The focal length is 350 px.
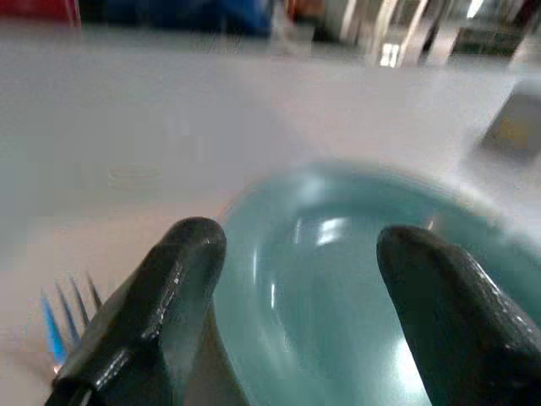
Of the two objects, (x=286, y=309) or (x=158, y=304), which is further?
(x=286, y=309)

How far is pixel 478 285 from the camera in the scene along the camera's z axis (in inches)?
2.66

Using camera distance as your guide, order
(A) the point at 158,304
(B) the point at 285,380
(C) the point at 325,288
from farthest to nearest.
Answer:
1. (C) the point at 325,288
2. (B) the point at 285,380
3. (A) the point at 158,304

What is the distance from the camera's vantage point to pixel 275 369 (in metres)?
0.134

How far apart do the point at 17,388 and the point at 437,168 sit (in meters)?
0.342

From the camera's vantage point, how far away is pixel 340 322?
164 mm

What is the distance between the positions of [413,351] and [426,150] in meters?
0.317

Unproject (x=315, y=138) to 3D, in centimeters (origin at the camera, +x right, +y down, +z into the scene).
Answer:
(4.0, -6.2, 32.9)

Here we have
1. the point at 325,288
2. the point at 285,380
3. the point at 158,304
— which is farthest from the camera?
the point at 325,288

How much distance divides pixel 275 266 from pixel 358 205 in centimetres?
8.2

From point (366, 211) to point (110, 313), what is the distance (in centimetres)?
19.1

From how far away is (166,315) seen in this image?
2.43 inches

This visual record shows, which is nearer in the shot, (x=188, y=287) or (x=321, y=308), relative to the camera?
(x=188, y=287)

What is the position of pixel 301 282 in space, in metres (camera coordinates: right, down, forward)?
(0.014, 0.041, 0.175)

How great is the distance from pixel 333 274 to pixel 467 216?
0.119m

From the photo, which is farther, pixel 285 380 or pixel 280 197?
pixel 280 197

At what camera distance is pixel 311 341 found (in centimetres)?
15.3

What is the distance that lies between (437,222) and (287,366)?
0.499ft

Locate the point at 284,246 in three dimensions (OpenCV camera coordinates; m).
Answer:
(0.006, 0.024, 0.188)

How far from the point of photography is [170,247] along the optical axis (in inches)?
3.10

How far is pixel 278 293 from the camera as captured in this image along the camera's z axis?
0.167m

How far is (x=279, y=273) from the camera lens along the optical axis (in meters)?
0.175

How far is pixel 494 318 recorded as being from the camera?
0.061m
